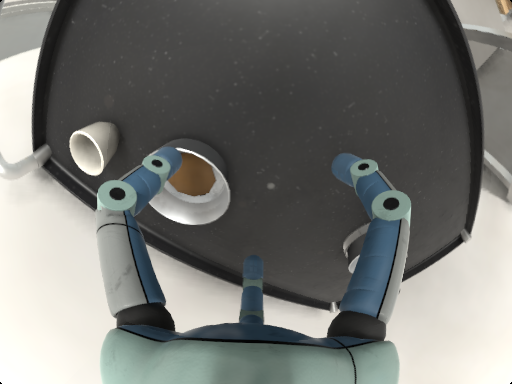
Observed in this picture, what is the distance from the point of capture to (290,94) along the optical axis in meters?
0.13

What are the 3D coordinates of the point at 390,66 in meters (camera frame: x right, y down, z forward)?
(0.112, -0.105, 0.108)

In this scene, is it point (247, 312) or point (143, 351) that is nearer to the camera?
point (143, 351)

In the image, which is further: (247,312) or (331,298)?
(331,298)

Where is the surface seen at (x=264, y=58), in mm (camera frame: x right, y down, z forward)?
(6, -98, 117)

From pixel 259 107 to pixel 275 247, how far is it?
192 mm

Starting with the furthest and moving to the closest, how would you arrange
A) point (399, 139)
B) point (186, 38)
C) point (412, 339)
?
point (412, 339), point (399, 139), point (186, 38)

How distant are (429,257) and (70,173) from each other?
0.74 m

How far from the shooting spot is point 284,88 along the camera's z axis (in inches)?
5.18

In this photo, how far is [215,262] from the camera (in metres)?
0.30

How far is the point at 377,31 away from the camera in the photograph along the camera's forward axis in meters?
0.09

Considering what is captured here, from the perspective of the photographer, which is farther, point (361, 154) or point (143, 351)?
point (361, 154)

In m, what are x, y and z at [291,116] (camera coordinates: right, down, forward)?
(0.029, -0.062, 0.146)

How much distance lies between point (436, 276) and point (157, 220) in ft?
2.67

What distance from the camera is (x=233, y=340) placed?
0.02 meters

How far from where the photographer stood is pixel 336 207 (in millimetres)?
212

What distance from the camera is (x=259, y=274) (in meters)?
0.15

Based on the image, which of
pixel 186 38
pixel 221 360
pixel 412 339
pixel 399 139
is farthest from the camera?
pixel 412 339

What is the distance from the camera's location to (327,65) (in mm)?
117

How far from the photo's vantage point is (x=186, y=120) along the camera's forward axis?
0.15 meters

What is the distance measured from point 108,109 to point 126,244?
6.47 inches

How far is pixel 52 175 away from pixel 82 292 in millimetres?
167

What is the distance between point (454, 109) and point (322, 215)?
8.35 inches
